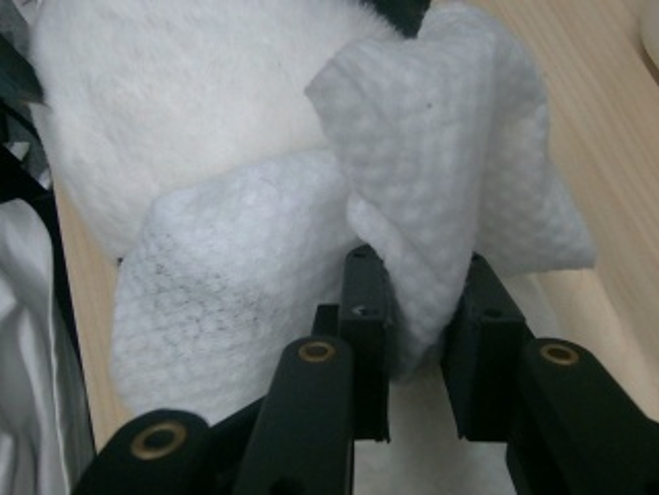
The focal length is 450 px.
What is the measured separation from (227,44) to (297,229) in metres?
0.08

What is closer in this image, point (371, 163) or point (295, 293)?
point (371, 163)

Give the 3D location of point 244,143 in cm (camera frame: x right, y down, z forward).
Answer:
(-2.5, -3.1, 13.6)

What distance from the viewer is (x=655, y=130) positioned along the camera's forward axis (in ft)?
0.73

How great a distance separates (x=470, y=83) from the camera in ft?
0.23

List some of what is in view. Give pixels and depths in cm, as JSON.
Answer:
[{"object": "white wipe", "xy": [445, 163], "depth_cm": 7.5}]

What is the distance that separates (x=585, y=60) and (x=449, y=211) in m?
0.23

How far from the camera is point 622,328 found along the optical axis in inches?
7.79

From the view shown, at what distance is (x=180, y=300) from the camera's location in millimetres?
100

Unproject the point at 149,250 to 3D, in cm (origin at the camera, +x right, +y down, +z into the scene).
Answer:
(-4.0, 0.1, 10.2)

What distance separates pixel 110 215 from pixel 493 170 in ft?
0.41

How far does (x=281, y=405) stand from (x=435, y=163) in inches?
1.77

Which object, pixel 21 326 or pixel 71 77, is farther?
pixel 21 326

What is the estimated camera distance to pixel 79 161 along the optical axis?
149 millimetres

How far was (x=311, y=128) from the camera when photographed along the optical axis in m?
0.12

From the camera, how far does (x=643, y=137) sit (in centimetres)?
22.3

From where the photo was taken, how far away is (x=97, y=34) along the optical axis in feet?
0.46
